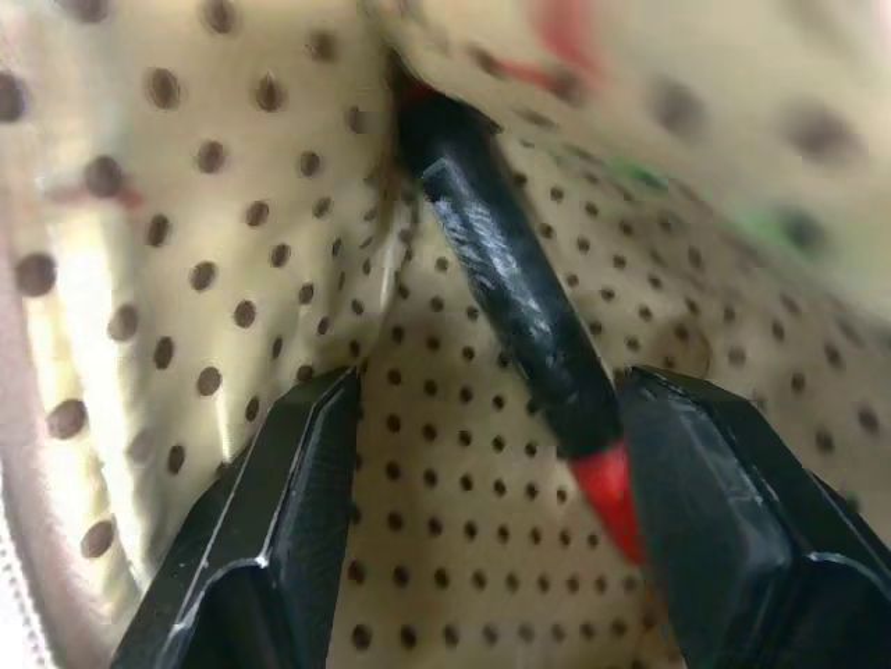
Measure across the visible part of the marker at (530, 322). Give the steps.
Physical span ≈ 1.7 cm
Edge pixels: (498, 339), (569, 302)
Apparent span = √((569 - 498)² + (339 - 302)²) = 80 px
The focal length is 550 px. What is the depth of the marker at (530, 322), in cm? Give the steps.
Distance = focal length · physical span / apparent span = 550 · 1.7 / 80 = 11.7 cm
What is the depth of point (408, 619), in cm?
10.5
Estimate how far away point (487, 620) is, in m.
0.112
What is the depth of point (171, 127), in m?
0.063
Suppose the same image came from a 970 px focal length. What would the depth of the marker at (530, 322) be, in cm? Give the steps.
Distance = focal length · physical span / apparent span = 970 · 1.7 / 80 = 20.6 cm
